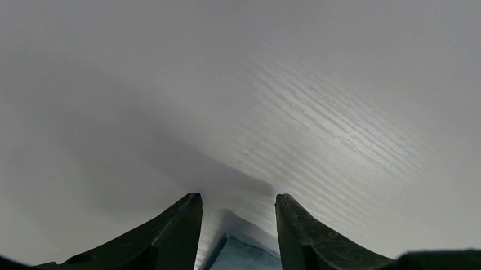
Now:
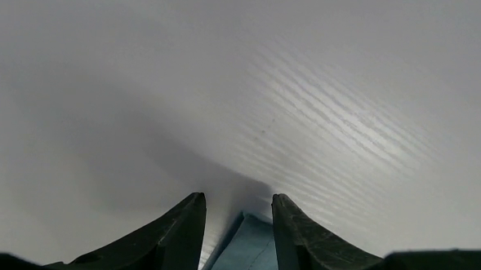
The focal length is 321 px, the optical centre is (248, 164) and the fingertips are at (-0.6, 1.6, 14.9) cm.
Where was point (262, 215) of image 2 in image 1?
[245, 236]
